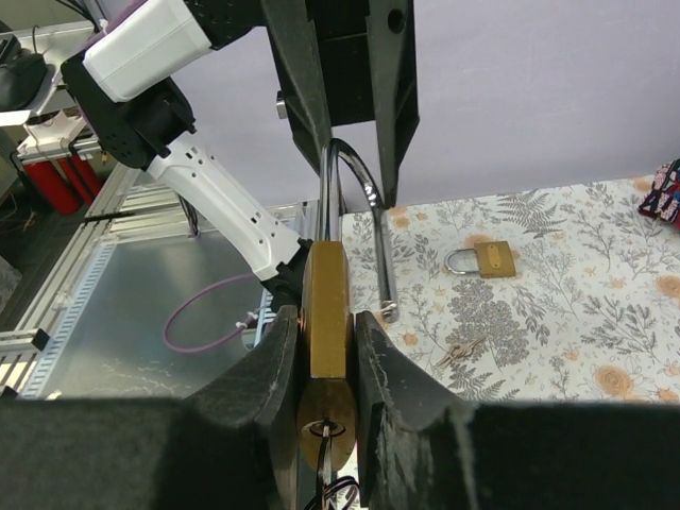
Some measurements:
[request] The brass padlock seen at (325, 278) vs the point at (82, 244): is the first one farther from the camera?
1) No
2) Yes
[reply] 1
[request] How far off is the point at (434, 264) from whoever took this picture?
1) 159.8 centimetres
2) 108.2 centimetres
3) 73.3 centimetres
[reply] 3
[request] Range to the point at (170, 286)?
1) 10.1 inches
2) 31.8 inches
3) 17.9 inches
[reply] 2
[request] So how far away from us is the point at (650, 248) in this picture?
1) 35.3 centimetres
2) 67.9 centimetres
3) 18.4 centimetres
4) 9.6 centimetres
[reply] 2
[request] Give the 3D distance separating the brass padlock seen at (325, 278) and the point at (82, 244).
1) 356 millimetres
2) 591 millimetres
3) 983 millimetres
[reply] 3
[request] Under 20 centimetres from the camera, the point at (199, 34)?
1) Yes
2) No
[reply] 2
